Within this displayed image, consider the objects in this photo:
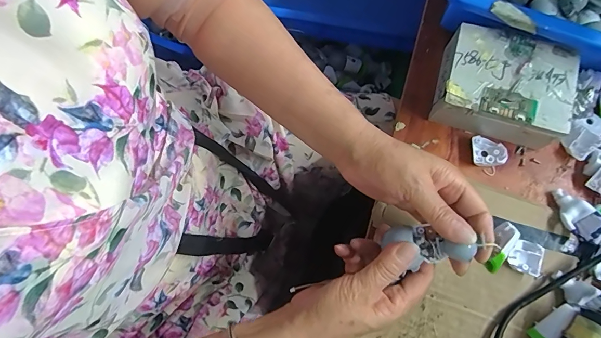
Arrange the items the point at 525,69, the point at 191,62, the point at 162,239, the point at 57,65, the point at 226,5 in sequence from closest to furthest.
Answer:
the point at 57,65, the point at 162,239, the point at 226,5, the point at 525,69, the point at 191,62

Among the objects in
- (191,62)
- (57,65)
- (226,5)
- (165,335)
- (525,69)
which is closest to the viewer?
(57,65)

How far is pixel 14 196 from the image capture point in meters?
0.158

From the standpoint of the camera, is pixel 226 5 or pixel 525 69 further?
pixel 525 69

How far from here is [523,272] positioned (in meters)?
0.355

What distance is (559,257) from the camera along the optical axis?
0.365 metres

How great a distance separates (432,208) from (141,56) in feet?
0.739

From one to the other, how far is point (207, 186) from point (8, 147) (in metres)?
0.242

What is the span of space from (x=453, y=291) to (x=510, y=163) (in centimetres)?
15.1

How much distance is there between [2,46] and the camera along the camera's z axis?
6.38 inches

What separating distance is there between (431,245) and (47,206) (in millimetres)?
260

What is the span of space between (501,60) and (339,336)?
0.997ft

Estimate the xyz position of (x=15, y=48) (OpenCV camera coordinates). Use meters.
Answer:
(-0.128, -0.054, 0.165)

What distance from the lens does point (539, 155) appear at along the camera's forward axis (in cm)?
39.6

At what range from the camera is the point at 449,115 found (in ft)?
1.247

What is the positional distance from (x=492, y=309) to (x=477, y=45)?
262 millimetres

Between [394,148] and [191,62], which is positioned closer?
[394,148]

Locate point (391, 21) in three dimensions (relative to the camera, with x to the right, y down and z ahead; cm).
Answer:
(15.6, -25.5, 63.3)

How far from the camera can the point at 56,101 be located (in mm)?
179

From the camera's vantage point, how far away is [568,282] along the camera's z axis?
34.9 cm

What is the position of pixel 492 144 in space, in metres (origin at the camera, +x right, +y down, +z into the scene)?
(0.202, -0.025, 0.385)

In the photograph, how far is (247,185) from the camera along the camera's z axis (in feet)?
1.533

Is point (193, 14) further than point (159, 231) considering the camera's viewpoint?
Yes
